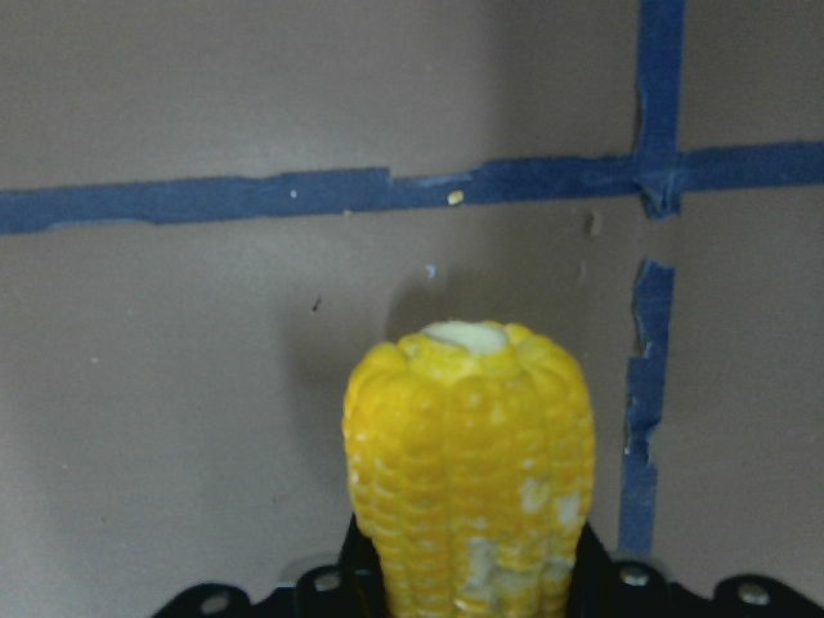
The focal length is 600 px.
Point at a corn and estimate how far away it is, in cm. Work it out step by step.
Pixel: (468, 417)
Edge pixels: (348, 469), (592, 469)
Apparent size = 592 − 348 = 244 px
Real size ≈ 5.2 cm
Depth = focal length × real size ÷ apparent size = 600 × 5.2 ÷ 244 = 12.8 cm
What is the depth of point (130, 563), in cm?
20.3
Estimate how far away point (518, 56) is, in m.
0.16
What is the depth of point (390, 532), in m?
0.12
